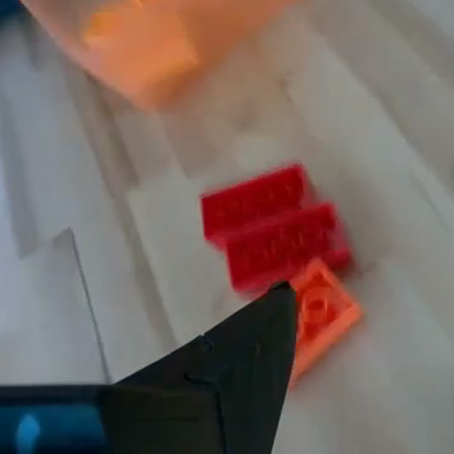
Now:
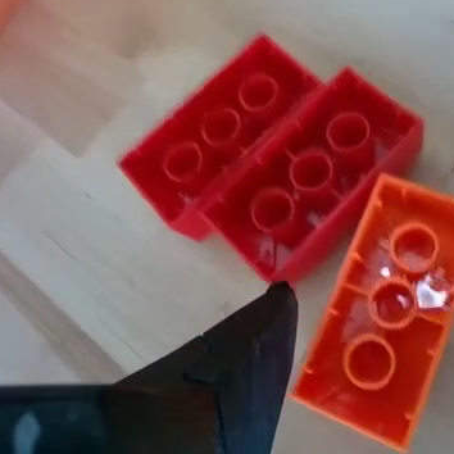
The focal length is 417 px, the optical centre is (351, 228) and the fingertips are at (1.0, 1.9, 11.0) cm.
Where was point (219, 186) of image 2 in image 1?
[238, 231]
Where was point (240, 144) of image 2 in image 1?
[259, 214]
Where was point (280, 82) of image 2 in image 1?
[293, 193]
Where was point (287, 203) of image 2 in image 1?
[264, 256]
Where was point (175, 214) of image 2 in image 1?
[212, 233]
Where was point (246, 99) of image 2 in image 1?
[273, 194]
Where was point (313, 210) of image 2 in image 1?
[273, 267]
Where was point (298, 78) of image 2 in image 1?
[302, 195]
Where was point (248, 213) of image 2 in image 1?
[244, 252]
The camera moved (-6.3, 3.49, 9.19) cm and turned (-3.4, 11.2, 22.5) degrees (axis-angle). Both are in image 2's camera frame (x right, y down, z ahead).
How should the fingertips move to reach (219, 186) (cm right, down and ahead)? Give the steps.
Same point in image 1: (238, 231)
Lens distortion: small
With the camera's turn undone = (238, 231) rotated by (3.4, -11.2, -22.5) degrees = (153, 269)
Parallax in y = 269 - 186 = 83 px
Pixels from centre = 269 - 228 = 41 px
Depth = (focal length * move down - pixels from centre * move ahead) / parallax = (417 * 3.49 - 41 * 9.19) / 83 = (1455.33 - 376.79) / 83 = 1078.54 / 83 = 13.0 cm
Right of the camera = (x - centre x) * depth / focal length = (219 - 351) * 13.0 / 417 = -4.1 cm
Down from the camera = (y - centre y) * depth / focal length = (186 - 228) * 13.0 / 417 = -1.3 cm
Offset = (right, down, depth) - fingertips = (-4.1, -1.3, 13.0) - (1.0, 1.9, 11.0) = (-5.1, -3.2, 2.0) cm
Would closing now pinch that exact spot? no
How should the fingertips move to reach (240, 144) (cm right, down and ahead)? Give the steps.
Same point in image 1: (259, 214)
Lens distortion: small
With the camera's turn undone = (259, 214) rotated by (3.4, -11.2, -22.5) degrees = (167, 243)
Parallax in y = 243 - 144 = 99 px
Pixels from centre = 243 - 228 = 15 px
Depth = (focal length * move down - pixels from centre * move ahead) / parallax = (417 * 3.49 - 15 * 9.19) / 99 = (1455.33 - 137.85) / 99 = 1317.48 / 99 = 13.3 cm
Right of the camera = (x - centre x) * depth / focal length = (240 - 351) * 13.3 / 417 = -3.5 cm
Down from the camera = (y - centre y) * depth / focal length = (144 - 228) * 13.3 / 417 = -2.7 cm
Offset = (right, down, depth) - fingertips = (-3.5, -2.7, 13.3) - (1.0, 1.9, 11.0) = (-4.5, -4.6, 2.3) cm
Would closing now pinch that exact spot? no
